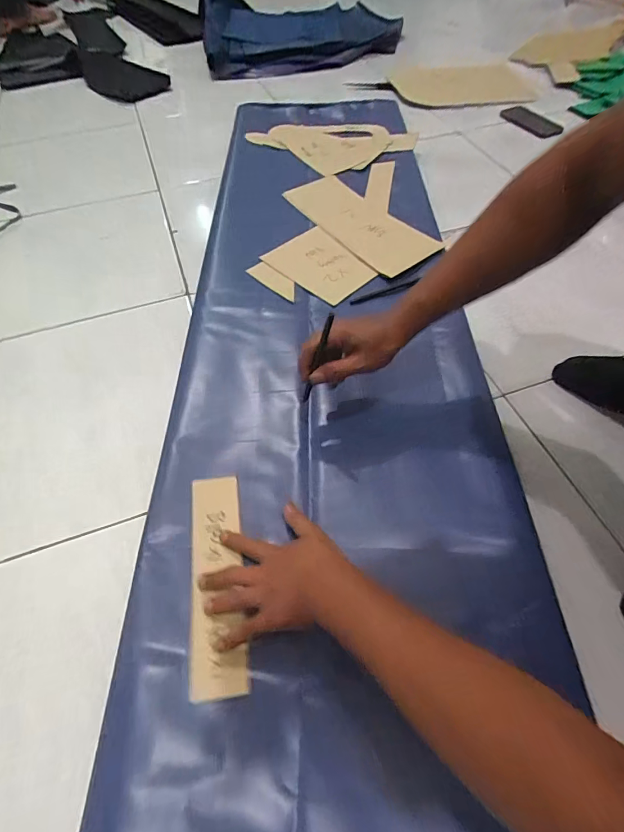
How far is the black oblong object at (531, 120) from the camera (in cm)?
110.8
